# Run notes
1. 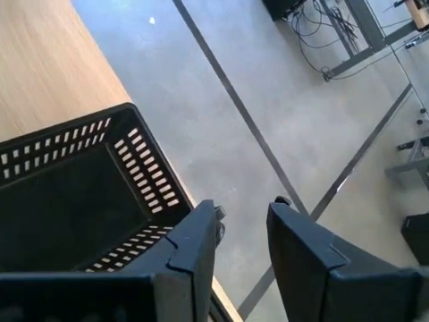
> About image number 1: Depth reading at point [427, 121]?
Approx. 431 centimeters
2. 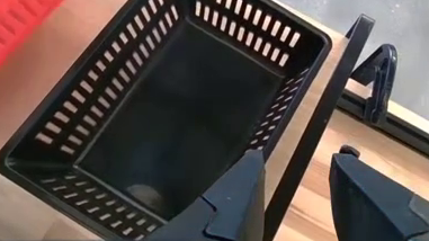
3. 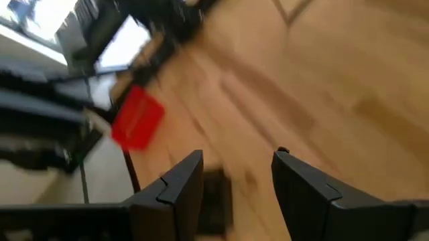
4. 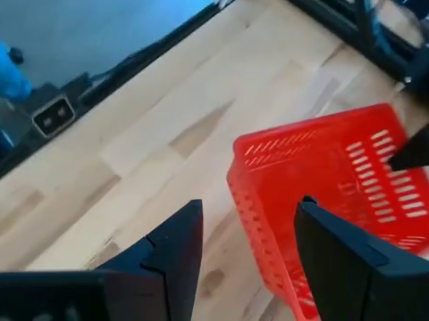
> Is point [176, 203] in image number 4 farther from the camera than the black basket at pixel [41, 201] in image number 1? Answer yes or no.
Yes
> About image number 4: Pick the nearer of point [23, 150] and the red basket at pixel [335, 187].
The red basket at pixel [335, 187]
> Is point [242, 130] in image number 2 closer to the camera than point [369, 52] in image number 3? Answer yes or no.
Yes
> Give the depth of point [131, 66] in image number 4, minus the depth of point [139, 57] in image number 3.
-33 centimeters
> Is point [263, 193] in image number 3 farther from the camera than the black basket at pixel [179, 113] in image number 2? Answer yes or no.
Yes
